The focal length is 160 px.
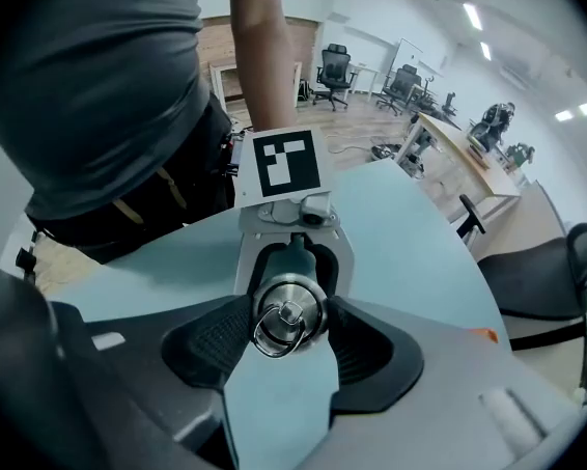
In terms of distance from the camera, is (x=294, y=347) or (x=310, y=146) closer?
(x=294, y=347)

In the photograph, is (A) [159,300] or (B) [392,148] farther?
(B) [392,148]

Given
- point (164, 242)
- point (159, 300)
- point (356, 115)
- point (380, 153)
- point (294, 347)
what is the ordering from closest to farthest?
point (294, 347), point (159, 300), point (164, 242), point (380, 153), point (356, 115)

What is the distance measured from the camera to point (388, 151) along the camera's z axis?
5.201 ft

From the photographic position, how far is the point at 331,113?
2.13 metres

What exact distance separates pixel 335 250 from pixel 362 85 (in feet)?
15.39

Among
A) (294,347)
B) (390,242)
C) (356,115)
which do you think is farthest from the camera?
(356,115)

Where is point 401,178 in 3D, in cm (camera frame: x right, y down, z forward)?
(29.7, -14.8, 35.9)

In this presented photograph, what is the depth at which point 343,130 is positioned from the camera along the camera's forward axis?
190.9cm

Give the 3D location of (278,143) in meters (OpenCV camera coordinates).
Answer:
(-0.012, -0.072, 0.111)

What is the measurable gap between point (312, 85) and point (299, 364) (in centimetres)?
357.1

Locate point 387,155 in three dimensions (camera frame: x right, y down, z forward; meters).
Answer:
(1.141, -0.943, 1.568)

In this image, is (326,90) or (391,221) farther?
(326,90)

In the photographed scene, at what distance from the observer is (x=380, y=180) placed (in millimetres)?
345

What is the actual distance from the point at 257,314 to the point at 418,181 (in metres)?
2.34

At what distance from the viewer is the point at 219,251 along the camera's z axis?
0.785 ft

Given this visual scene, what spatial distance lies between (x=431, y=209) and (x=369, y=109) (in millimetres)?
3539

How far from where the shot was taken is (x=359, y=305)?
0.08 metres

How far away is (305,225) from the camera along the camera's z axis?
14.2cm

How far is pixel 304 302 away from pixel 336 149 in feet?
6.42

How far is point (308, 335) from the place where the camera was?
90 mm

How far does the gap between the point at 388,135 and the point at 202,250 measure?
2.97 m

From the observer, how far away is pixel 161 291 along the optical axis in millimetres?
205
